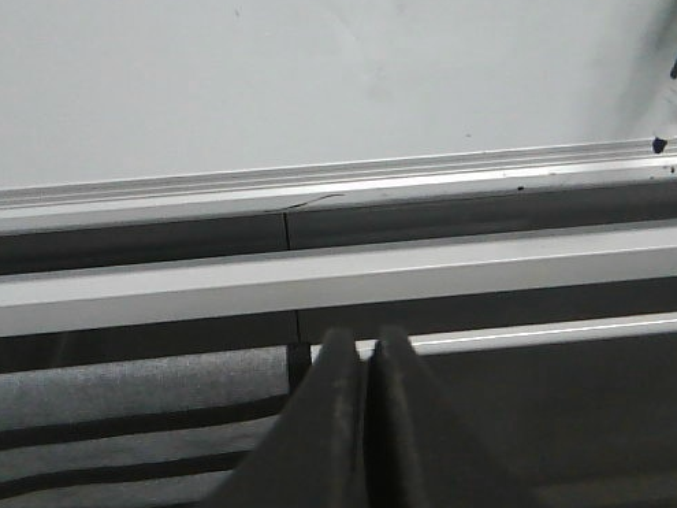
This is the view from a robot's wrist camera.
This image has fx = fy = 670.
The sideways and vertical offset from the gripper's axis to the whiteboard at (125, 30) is 3.1 inches to the left and 1.6 inches up.
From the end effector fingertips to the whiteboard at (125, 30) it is 6.5 inches.
